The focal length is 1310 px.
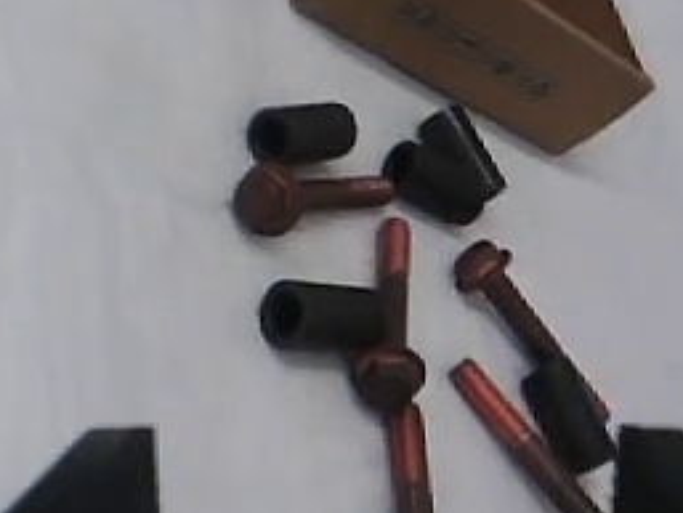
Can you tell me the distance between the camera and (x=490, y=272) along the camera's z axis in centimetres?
42.0

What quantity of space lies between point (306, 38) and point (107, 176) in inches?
5.09

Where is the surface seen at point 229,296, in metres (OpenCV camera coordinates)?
(-0.029, 0.010, 0.343)

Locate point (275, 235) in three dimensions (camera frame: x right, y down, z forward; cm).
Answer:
(-1.8, -0.6, 36.3)

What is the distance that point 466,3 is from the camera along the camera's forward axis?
0.446 metres

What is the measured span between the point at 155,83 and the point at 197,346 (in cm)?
8.5

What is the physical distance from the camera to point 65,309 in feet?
0.983

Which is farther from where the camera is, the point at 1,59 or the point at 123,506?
the point at 1,59

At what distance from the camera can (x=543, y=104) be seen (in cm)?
49.9

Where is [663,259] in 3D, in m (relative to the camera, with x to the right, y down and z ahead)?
(0.131, 0.001, 0.534)

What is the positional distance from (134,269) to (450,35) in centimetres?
18.2

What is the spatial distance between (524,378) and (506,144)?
0.118 m

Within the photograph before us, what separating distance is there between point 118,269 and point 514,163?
218 millimetres

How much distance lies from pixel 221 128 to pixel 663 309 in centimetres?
21.3

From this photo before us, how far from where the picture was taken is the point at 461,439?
1.256 ft

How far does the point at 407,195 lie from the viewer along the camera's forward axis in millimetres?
423

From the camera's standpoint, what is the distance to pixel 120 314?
311 mm

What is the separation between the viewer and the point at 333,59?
0.447 m

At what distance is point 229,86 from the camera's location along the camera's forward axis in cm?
39.3
